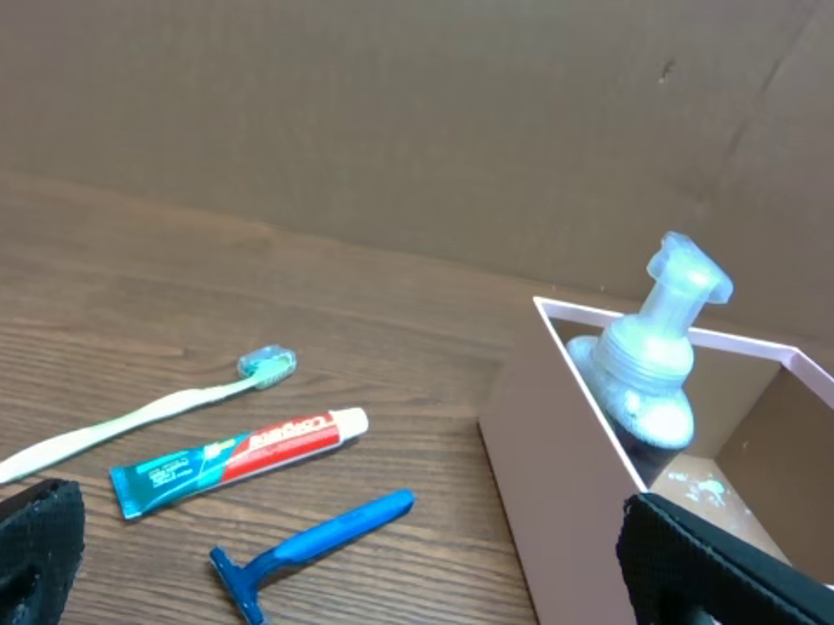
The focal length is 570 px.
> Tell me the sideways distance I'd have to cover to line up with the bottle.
Right: 13.6 cm.
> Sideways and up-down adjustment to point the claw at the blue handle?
Right: 1.3 cm, down: 15.0 cm.
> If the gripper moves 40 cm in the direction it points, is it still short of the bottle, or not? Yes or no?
No.
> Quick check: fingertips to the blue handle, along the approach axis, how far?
Approx. 14.6 cm.
